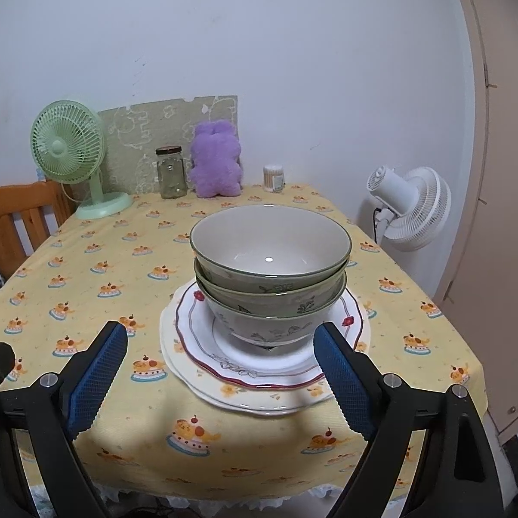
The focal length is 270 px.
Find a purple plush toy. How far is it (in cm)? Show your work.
Location: (215, 148)
Edge pixels: (192, 159), (239, 157)
Span in the image = sqrt((239 - 192)^2 + (159 - 157)^2) = 47 px
Real span ≈ 12.4 cm
Distance from the camera = focal length * real span / span in the image = 270 * 12.4 / 47 = 71.2 cm
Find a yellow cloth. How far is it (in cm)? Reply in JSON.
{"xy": [124, 451], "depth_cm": 16.5}
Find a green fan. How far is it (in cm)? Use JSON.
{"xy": [67, 136], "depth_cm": 48.3}
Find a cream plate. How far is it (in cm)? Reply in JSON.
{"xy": [237, 357], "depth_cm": 22.2}
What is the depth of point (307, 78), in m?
0.636
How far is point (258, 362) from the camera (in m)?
0.218
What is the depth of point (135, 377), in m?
0.234
